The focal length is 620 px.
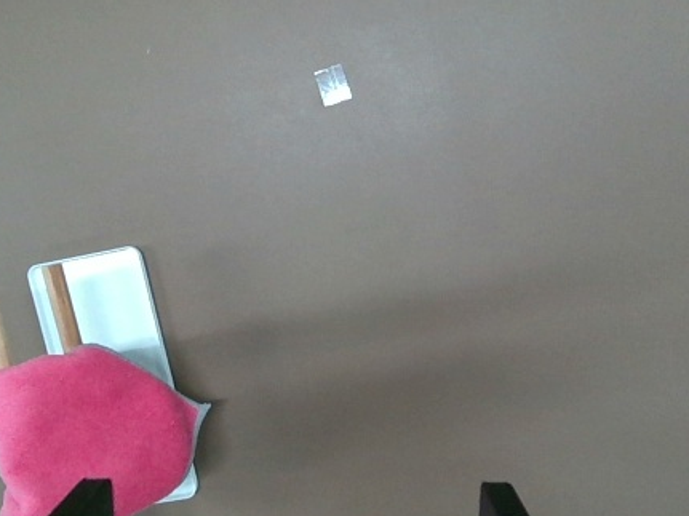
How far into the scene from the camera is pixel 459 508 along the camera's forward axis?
0.569m

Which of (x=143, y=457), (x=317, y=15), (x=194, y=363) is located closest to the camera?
(x=143, y=457)

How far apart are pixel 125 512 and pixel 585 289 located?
41.6cm

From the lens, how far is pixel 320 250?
0.546 meters

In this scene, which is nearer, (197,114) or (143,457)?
(143,457)

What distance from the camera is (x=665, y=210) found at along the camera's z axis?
52.3cm

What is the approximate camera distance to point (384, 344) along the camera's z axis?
55.3cm

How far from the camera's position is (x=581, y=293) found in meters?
0.537

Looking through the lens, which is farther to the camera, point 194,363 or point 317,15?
point 194,363

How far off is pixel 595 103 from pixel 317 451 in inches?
15.37

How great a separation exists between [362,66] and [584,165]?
0.673ft

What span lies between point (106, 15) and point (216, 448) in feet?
1.312

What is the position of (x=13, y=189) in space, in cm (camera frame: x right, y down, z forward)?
(-30.0, -6.2, 55.6)

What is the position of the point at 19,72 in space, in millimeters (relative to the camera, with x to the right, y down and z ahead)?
(-287, -164, 542)

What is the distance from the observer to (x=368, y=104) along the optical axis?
527 mm

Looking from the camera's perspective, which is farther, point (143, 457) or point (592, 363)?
point (592, 363)

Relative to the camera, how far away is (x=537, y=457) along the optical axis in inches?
21.97

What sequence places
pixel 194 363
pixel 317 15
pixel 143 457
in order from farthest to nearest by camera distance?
pixel 194 363
pixel 317 15
pixel 143 457

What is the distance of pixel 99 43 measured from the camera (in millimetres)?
534

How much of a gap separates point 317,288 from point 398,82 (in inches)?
7.51

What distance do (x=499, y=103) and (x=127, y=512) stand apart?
1.451 feet

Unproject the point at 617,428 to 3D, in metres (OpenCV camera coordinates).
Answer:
(0.243, 0.152, 0.550)

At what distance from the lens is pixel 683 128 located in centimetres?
51.4
